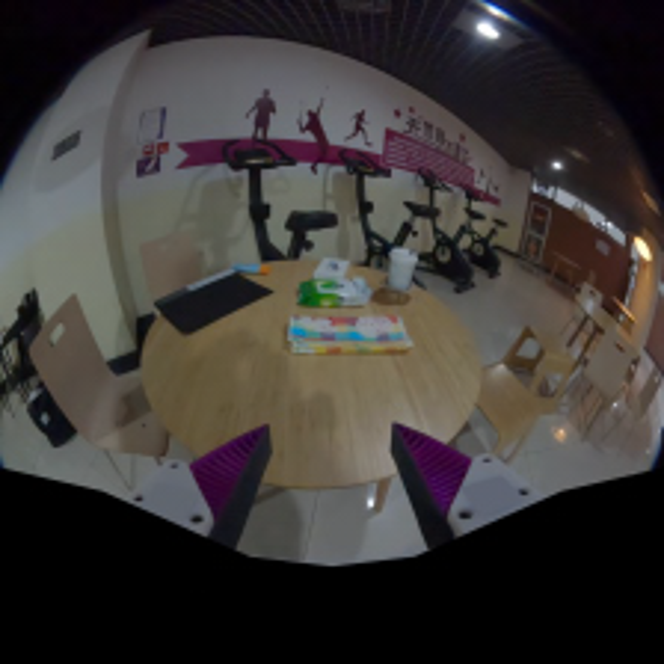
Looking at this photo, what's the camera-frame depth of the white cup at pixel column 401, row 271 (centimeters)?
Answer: around 76.4 centimeters
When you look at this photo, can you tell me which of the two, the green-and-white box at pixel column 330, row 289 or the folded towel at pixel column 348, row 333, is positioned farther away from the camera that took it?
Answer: the green-and-white box
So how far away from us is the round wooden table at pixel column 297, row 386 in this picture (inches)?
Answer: around 18.7 inches
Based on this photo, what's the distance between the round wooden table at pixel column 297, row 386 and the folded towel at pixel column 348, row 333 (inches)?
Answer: around 7.6 inches
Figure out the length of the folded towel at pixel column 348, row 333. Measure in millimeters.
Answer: around 285 millimeters
